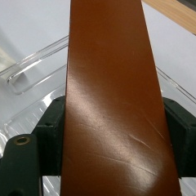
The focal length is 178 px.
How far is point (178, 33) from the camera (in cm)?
30.8
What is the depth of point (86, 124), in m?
0.079
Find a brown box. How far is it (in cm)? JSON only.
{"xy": [112, 101], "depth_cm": 8.5}
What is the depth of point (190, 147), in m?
0.067
